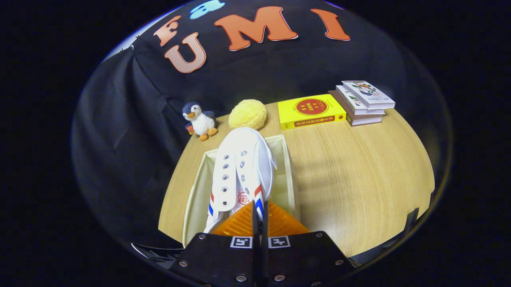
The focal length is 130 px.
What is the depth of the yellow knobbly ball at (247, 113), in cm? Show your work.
True size ~ 14.8 cm
Opposite edges: (229, 113), (267, 115)
Size in the image = sqrt((267 - 229)**2 + (115 - 113)**2) = 38 px
Depth = focal length * true size / size in the image = 130 * 14.8 / 38 = 50.6 cm
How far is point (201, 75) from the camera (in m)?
0.609
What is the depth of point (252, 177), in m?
0.142
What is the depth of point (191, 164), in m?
0.522
